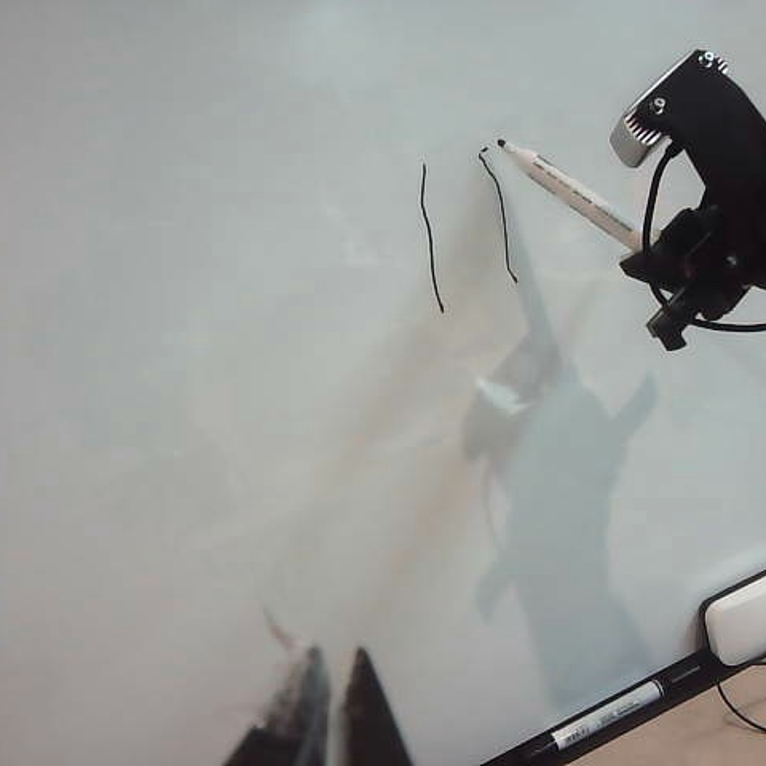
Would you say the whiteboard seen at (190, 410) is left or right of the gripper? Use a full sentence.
In this image, the whiteboard seen at (190, 410) sits on the gripper's left.
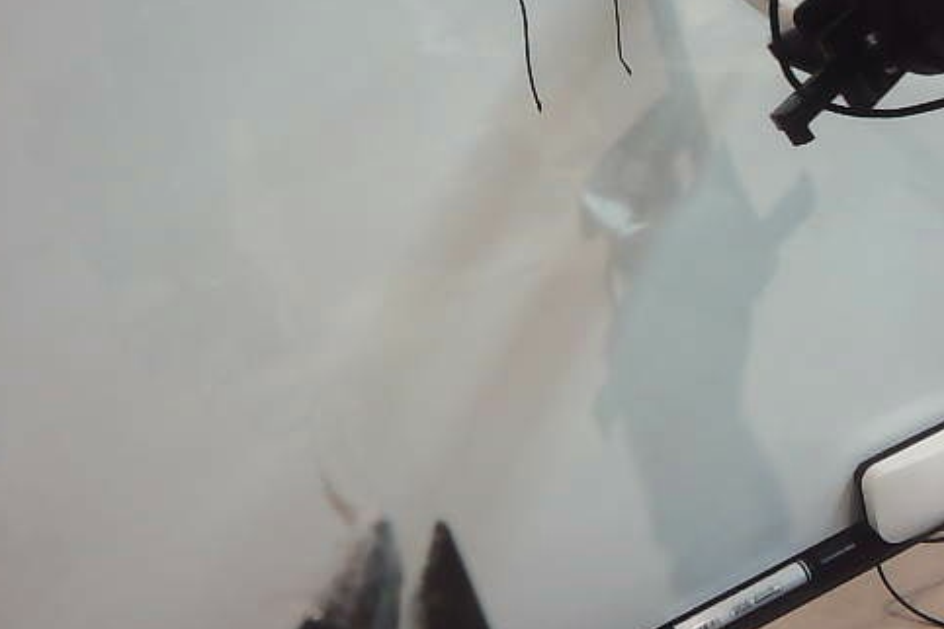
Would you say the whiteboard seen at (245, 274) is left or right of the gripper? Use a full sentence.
In this image, the whiteboard seen at (245, 274) sits on the gripper's left.
